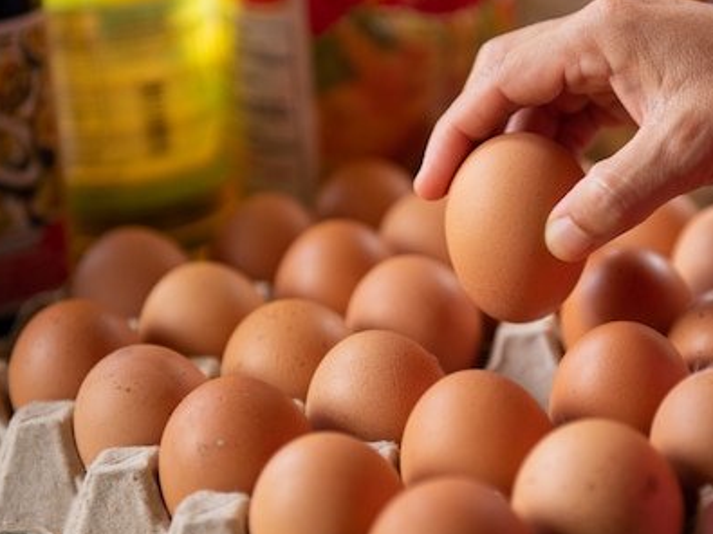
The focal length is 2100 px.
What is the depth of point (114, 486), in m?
0.608
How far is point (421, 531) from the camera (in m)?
0.526
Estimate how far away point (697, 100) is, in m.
0.619
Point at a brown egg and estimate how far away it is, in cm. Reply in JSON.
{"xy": [511, 226], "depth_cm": 62.6}
